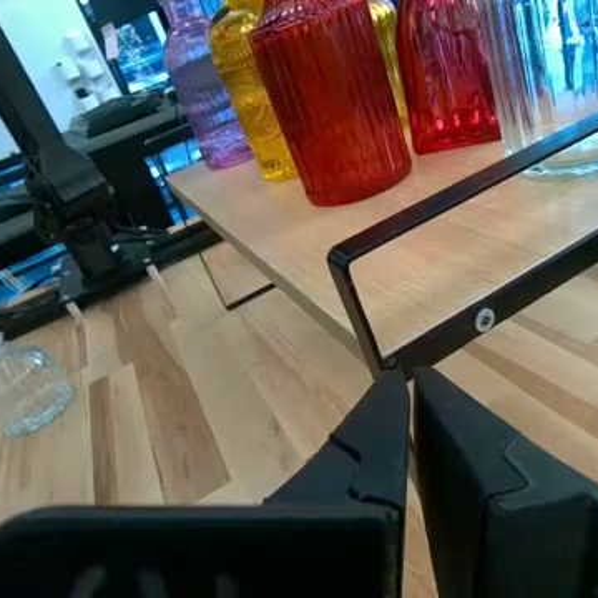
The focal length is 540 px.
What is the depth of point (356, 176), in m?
0.27
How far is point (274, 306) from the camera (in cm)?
53.4
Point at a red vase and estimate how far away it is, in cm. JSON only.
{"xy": [314, 42], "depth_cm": 24.5}
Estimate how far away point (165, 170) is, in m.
1.08
